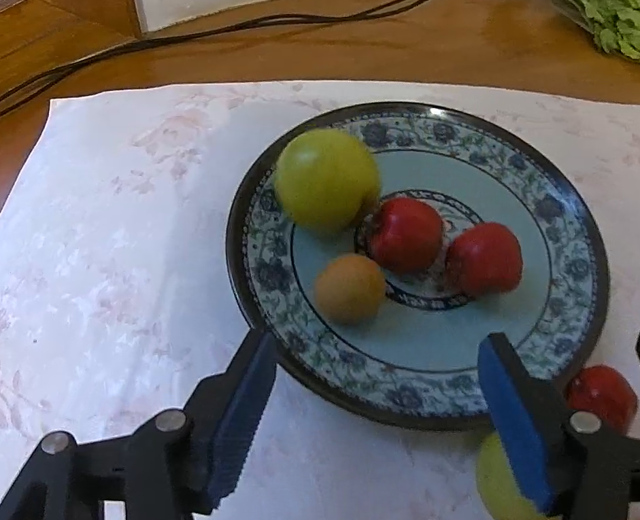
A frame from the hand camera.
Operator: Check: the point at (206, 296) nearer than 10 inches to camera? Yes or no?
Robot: Yes
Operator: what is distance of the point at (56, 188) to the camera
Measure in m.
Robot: 0.213 metres
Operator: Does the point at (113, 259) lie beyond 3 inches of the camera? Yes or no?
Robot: Yes
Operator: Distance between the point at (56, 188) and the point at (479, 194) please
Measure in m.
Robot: 0.243 metres
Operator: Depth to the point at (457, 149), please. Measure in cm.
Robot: 21.9 centimetres
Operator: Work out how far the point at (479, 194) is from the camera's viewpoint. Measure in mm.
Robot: 205 millimetres
